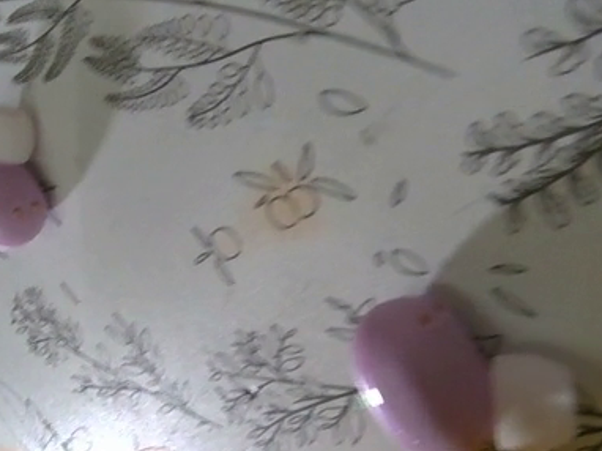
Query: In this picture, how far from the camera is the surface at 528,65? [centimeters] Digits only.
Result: 7.4
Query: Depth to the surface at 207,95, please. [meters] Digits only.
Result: 0.096
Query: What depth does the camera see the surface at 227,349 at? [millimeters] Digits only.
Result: 107
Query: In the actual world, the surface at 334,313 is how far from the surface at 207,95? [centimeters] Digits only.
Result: 3.9
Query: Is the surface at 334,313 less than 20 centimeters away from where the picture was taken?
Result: Yes.
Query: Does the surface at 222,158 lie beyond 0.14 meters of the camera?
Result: No.
